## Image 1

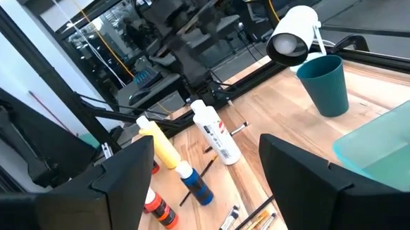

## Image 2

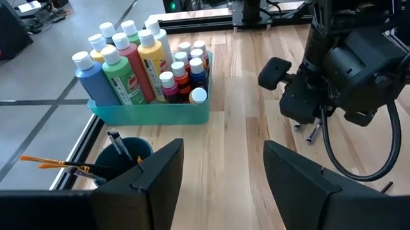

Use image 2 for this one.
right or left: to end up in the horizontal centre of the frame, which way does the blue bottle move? Right
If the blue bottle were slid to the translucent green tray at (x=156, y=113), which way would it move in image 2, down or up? Down
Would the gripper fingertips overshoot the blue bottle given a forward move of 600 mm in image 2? Yes
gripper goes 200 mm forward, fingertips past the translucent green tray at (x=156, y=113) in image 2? No
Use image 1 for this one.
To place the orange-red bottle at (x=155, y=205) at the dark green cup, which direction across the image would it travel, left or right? Right
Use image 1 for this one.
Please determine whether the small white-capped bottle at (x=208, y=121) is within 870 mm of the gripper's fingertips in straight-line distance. Yes
